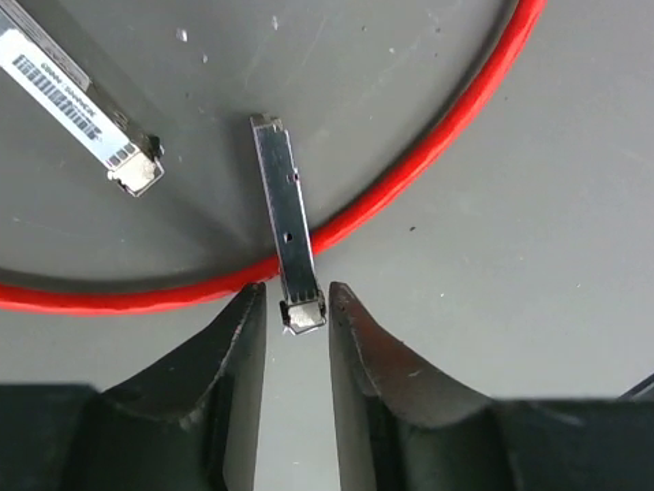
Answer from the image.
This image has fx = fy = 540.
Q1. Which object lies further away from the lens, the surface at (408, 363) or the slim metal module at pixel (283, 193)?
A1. the slim metal module at pixel (283, 193)

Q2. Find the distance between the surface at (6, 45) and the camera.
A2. 9.9 centimetres

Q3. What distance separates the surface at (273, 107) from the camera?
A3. 13.1 centimetres

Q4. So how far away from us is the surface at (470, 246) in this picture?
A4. 17.2 centimetres

